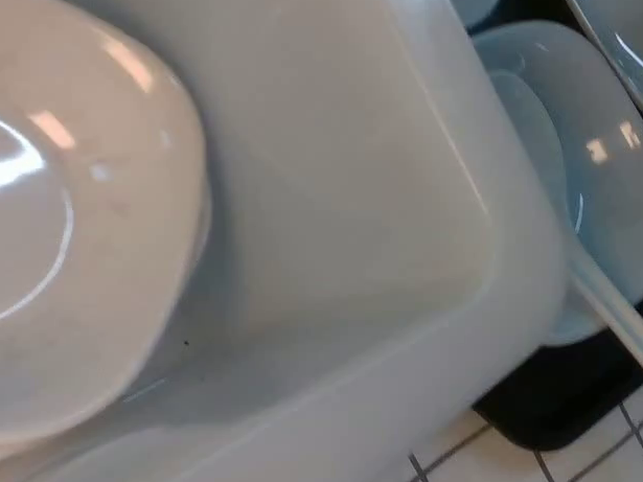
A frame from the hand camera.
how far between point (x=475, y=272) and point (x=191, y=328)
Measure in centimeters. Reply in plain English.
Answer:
Around 12.6 centimeters, point to point.
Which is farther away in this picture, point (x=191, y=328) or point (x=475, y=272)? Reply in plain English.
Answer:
Probably point (x=191, y=328).
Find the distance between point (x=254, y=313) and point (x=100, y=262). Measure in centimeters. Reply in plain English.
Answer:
~5.2 centimeters
